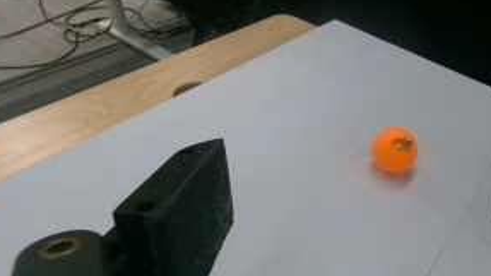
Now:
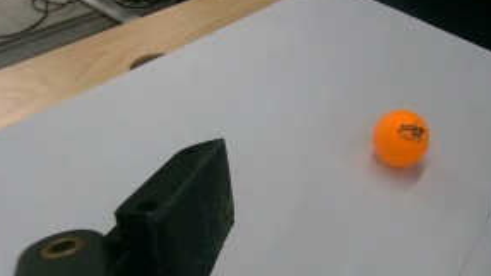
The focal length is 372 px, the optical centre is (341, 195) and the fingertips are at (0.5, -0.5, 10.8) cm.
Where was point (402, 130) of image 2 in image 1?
[394, 142]
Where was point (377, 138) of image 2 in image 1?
[375, 149]
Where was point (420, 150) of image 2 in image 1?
[409, 158]
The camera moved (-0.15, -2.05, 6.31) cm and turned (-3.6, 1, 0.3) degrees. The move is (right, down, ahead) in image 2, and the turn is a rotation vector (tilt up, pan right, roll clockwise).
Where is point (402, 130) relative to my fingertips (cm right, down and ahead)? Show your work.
In image 1: (394, 142)
Lens distortion: small
Corrected for the turn = (394, 142) rotated by (3.6, -1, -0.3) degrees = (388, 118)
Parallax in x = 388 - 402 = -14 px
Pixels from centre = 388 - 341 = 47 px
Depth = (focal length * move right - pixels from centre * move ahead) / parallax = (372 * (-0.15) - 47 * 6.31) / (-14) = (-55.8 - 296.57) / (-14) = -352.37 / (-14) = 25.2 cm
Right of the camera = (x - centre x) * depth / focal length = (402 - 341) * 25.2 / 372 = 4.1 cm
Down from the camera = (y - centre y) * depth / focal length = (130 - 195) * 25.2 / 372 = -4.4 cm
From the fingertips = (right, down, depth) - fingertips = (4.1, -4.4, 25.2) - (0.5, -0.5, 10.8) = (3.6, -3.9, 14.4) cm
Between the fingers? no
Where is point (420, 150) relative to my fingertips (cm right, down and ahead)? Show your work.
In image 1: (409, 158)
Lens distortion: small
Corrected for the turn = (409, 158) rotated by (3.6, -1, -0.3) degrees = (403, 134)
Parallax in x = 403 - 420 = -17 px
Pixels from centre = 403 - 341 = 62 px
Depth = (focal length * move right - pixels from centre * move ahead) / parallax = (372 * (-0.15) - 62 * 6.31) / (-17) = (-55.8 - 391.22) / (-17) = -447.02 / (-17) = 26.3 cm
Right of the camera = (x - centre x) * depth / focal length = (420 - 341) * 26.3 / 372 = 5.6 cm
Down from the camera = (y - centre y) * depth / focal length = (150 - 195) * 26.3 / 372 = -3.2 cm
From the fingertips = (right, down, depth) - fingertips = (5.6, -3.2, 26.3) - (0.5, -0.5, 10.8) = (5.1, -2.7, 15.5) cm
Between the fingers? no
